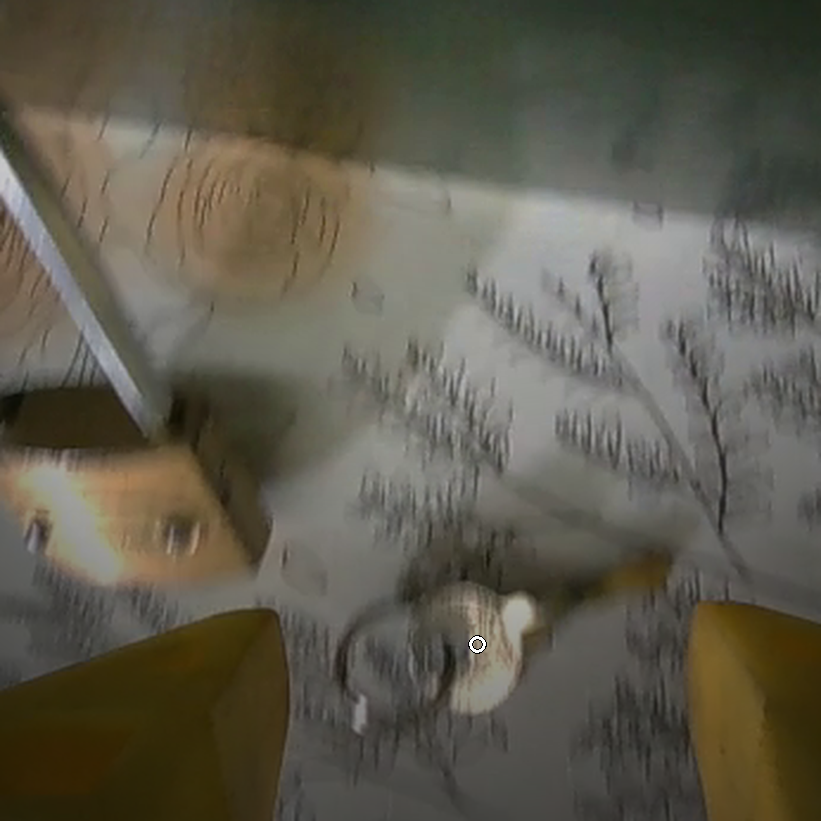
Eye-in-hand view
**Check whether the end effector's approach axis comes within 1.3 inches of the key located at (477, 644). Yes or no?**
yes

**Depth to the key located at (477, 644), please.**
4.7 inches

